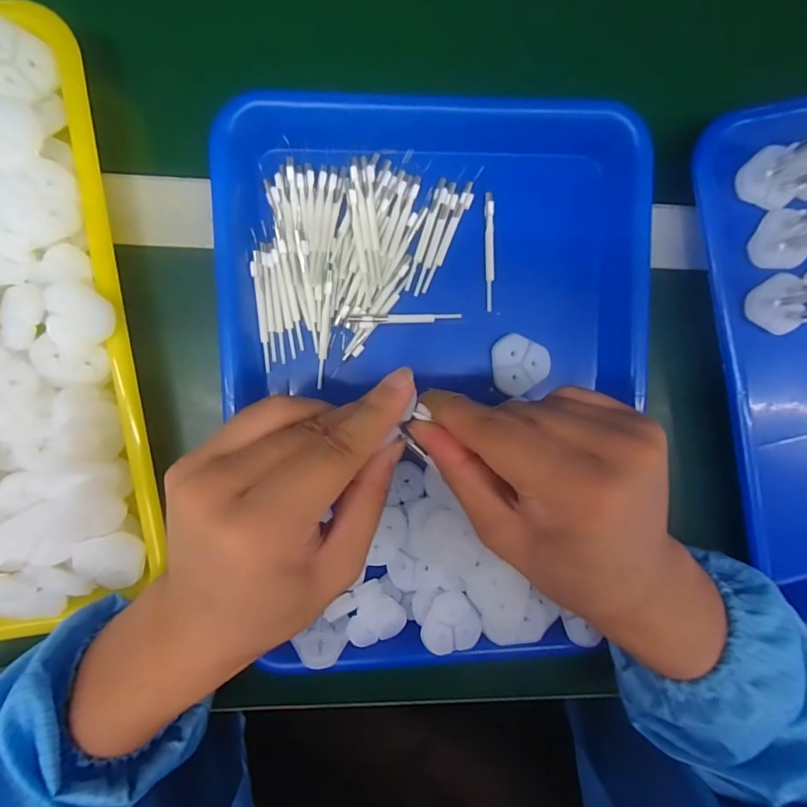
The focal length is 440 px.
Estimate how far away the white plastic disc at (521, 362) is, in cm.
28.1
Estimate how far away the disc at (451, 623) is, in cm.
27.3
